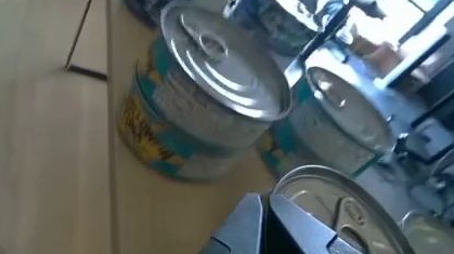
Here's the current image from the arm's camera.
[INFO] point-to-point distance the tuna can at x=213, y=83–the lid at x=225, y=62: 2.7 cm
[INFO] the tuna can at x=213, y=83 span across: 7.2 cm
